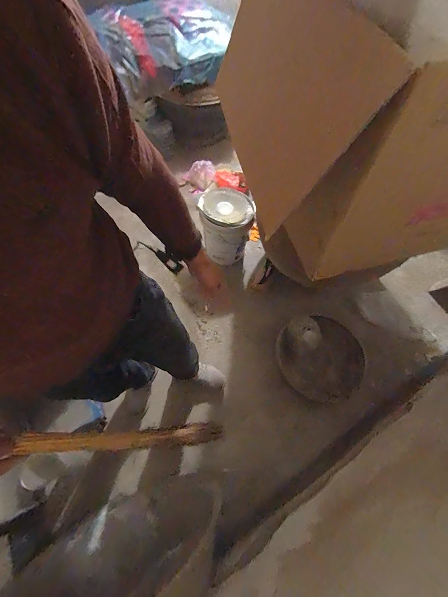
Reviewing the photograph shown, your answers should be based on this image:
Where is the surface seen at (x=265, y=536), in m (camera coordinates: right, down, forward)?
(0.149, 0.860, 0.912)

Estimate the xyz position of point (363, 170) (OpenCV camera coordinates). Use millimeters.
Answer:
(432, -395, 781)

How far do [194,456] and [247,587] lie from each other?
0.47m

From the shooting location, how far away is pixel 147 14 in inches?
56.63

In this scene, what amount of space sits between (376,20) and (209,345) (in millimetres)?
1288

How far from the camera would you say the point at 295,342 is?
1425 millimetres

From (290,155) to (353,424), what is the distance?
119.4 cm

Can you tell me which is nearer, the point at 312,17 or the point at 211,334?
the point at 312,17

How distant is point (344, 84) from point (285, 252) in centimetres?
83.5

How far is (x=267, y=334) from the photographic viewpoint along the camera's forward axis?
4.864ft

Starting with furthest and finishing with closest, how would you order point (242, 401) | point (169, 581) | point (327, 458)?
point (242, 401) → point (327, 458) → point (169, 581)

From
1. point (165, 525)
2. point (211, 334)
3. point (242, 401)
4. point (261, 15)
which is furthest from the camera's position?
point (211, 334)

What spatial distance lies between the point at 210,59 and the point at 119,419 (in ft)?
7.54

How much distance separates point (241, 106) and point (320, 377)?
127.0 cm

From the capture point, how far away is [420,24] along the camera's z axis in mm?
352

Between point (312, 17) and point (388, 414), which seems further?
point (388, 414)

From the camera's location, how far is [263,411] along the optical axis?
1.27 m

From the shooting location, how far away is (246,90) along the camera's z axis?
89.7 centimetres

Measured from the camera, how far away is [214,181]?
184.7 centimetres

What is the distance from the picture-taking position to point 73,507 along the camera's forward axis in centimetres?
97.3

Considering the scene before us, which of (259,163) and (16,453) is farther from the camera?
(259,163)

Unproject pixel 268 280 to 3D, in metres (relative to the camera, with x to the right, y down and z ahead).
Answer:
(0.256, -0.102, 1.462)

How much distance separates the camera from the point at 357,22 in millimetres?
413
